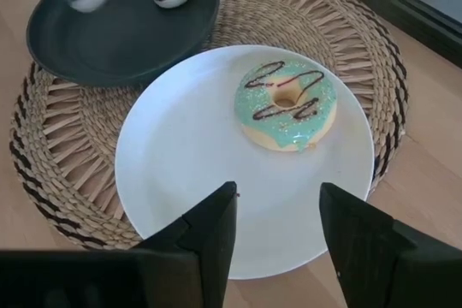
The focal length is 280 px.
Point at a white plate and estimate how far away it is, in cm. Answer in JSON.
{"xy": [185, 150], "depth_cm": 23.2}
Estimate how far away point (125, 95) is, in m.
0.269
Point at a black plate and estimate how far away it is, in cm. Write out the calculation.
Location: (109, 47)
Opposite edges: (27, 43), (202, 43)
Apparent span = 202 − 27 = 175 px
Real span ≈ 16.8 cm
Depth = focal length × real span ÷ apparent span = 280 × 16.8 ÷ 175 = 26.9 cm
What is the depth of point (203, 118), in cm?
24.5
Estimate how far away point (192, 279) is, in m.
0.053
